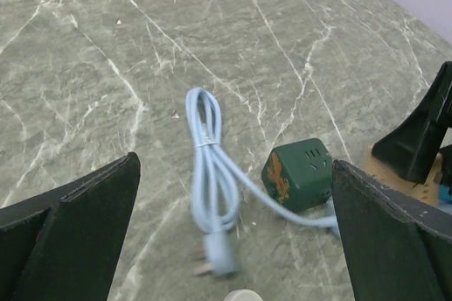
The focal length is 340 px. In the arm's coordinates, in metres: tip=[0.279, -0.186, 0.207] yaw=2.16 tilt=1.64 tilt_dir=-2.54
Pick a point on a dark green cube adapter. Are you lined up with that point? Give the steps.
Dark green cube adapter: at (296, 174)
Spot straight below the gripper: (190, 300)
Offset right in the picture ≈ 0.081 m
Offset up in the picture ≈ 0.100 m
Picture right, in the arm's axes = (cos(yaw), sin(yaw)) = (cos(2.16), sin(2.16)) = (-0.556, 0.831)
Picture up, in the arm's axes = (-sin(yaw), cos(yaw)) = (-0.831, -0.556)
Move = offset right × picture right + offset up × picture up = 0.081 × (-0.556, 0.831) + 0.100 × (-0.831, -0.556) = (-0.128, 0.012) m
Goal = tip + move = (0.279, -0.186) + (-0.128, 0.012) = (0.151, -0.174) m
Distance to move = √((-0.128)² + 0.012²) = 0.129 m
Lined up (within 0.02 m)? 0.129 ≥ 0.02, so no
